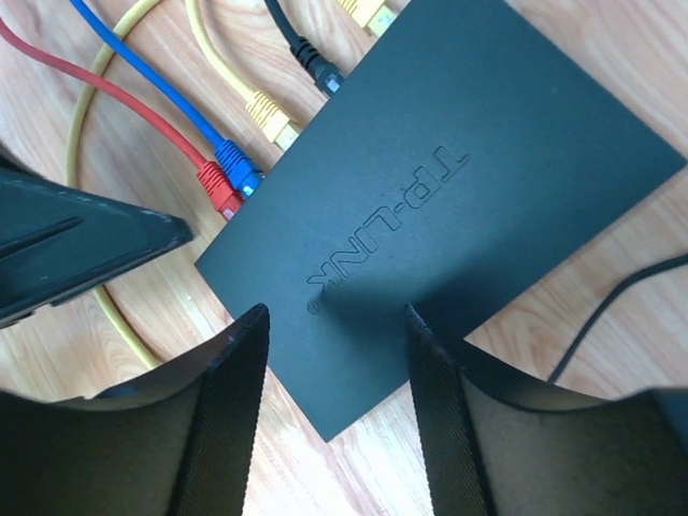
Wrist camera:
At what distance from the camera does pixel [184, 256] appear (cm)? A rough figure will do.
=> Looks like 23 cm.
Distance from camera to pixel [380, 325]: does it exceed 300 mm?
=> no
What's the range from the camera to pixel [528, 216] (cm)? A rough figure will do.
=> Close to 13 cm.
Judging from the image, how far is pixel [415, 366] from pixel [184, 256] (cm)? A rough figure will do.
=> About 15 cm.
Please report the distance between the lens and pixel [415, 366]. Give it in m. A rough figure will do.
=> About 0.13 m.
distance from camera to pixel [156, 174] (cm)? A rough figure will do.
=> Looks like 23 cm.
